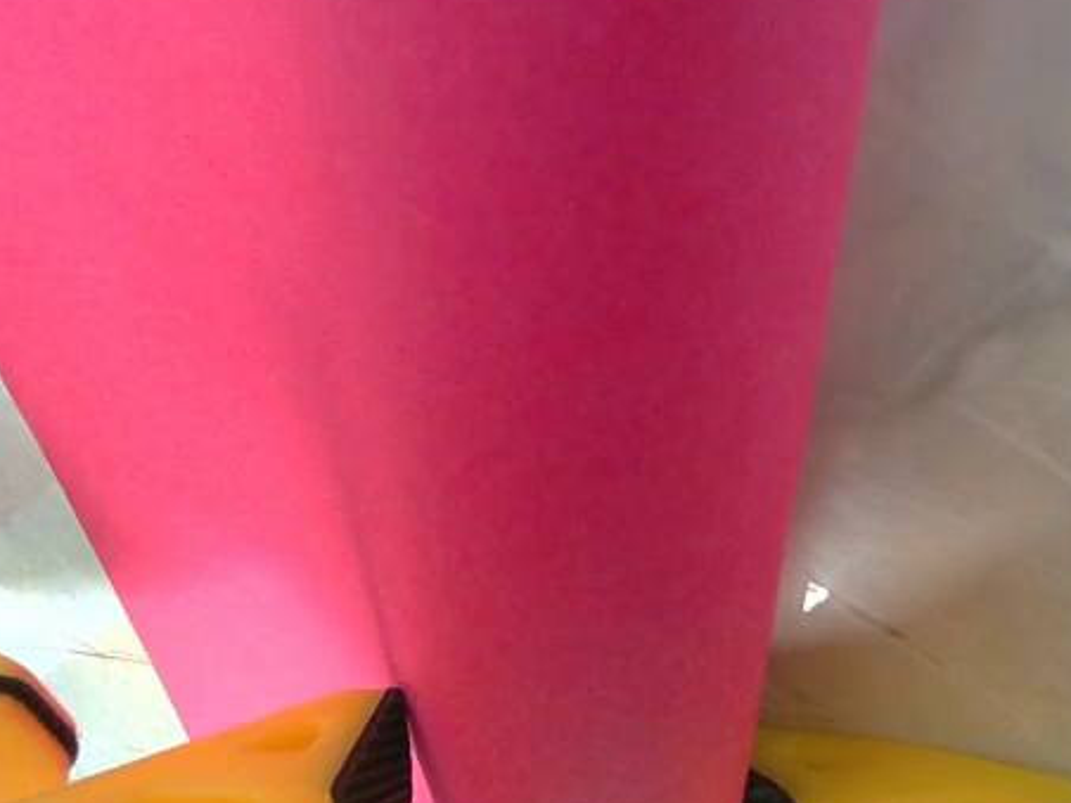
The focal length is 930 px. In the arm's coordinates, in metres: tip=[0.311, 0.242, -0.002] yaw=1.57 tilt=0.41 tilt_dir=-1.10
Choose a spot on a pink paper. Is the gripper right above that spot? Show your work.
Pink paper: pixel (370, 174)
Where the gripper would land: (572, 735)
Offset right in the image ≈ -0.009 m
Offset up in the image ≈ 0.062 m
Image right, in the arm's axes = (cos(yaw), sin(yaw)) = (cos(1.57), sin(1.57)) = (0.001, 1.000)
Image up, in the arm's axes = (-sin(yaw), cos(yaw)) = (-1.000, 0.001)
Move = offset right × image right + offset up × image up = -0.009 × (0.001, 1.000) + 0.062 × (-1.000, 0.001) = (-0.062, -0.009) m
Target = tip + move = (0.311, 0.242) + (-0.062, -0.009) = (0.249, 0.233) m
Length of the move = √((-0.062)² + (-0.009)²) = 0.063 m
Lined up (within 0.02 m)? 0.063 ≥ 0.02, so no
